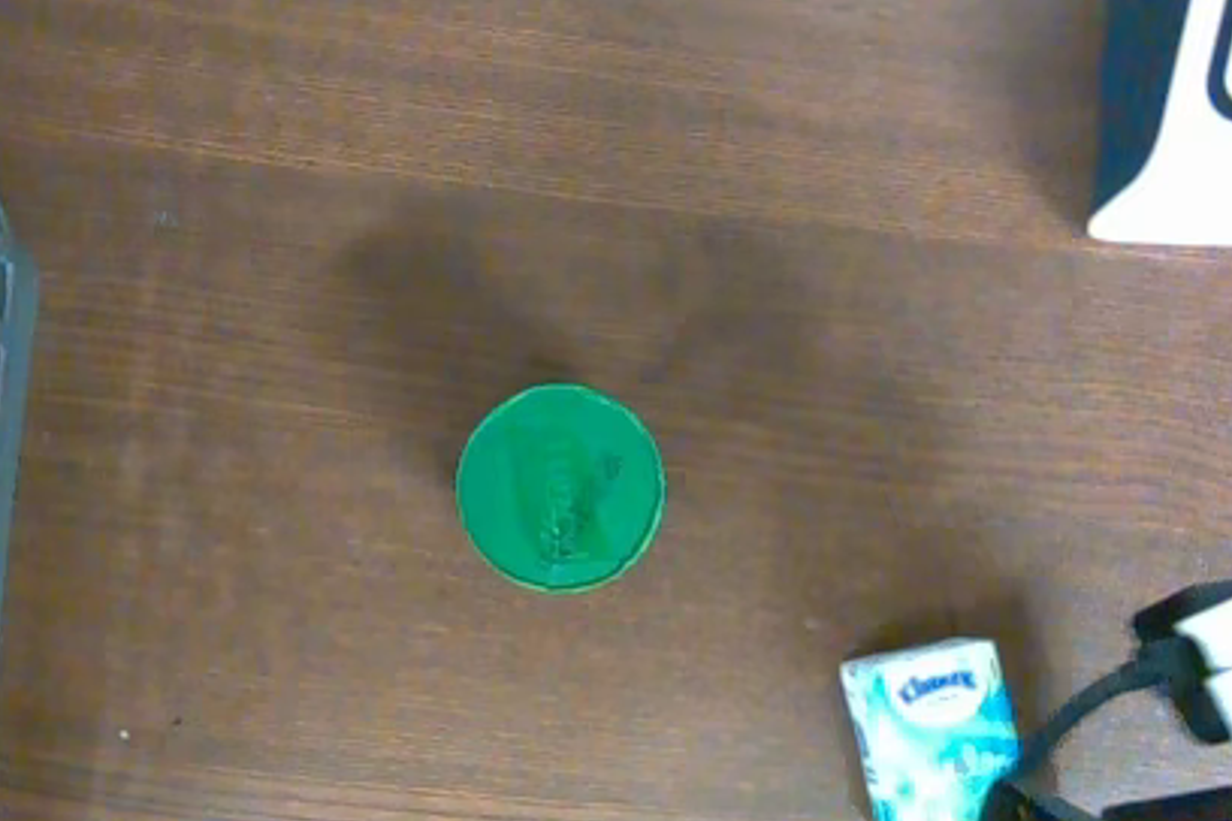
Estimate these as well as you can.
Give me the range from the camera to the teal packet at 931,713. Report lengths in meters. 0.357
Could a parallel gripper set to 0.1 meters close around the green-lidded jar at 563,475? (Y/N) Y
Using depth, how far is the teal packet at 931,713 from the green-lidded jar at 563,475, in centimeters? 16.9
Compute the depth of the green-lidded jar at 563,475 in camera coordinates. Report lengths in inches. 12.2
